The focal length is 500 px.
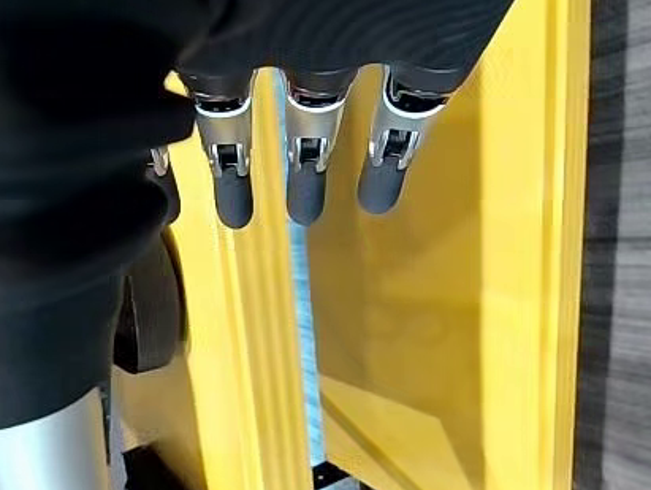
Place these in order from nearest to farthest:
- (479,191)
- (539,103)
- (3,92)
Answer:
(3,92) → (539,103) → (479,191)

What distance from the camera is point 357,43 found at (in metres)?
0.09

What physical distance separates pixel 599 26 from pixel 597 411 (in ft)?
1.52

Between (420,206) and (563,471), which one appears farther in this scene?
(420,206)

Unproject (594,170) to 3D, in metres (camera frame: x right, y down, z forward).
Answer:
(0.321, -0.086, 0.643)

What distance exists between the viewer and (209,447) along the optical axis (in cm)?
36.1

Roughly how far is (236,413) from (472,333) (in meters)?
0.37

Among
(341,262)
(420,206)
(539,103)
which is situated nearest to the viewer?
(539,103)

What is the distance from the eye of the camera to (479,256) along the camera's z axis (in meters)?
0.59

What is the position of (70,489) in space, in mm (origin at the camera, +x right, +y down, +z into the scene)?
(-39, 37, 71)

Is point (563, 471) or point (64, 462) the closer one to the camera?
point (64, 462)

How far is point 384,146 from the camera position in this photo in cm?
14.9

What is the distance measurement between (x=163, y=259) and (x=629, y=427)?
61.3cm

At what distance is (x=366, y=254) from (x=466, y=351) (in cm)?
20.7

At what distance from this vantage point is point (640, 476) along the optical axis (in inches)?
24.90

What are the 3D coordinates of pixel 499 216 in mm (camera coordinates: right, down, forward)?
(184, -28, 558)

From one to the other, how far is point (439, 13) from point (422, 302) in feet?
1.97

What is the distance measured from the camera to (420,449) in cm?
69.9

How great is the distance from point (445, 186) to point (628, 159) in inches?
8.00

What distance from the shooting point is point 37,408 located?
0.203 feet

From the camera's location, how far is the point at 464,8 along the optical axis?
3.46 inches

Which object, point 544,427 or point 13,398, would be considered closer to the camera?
point 13,398

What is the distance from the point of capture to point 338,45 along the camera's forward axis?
0.09m
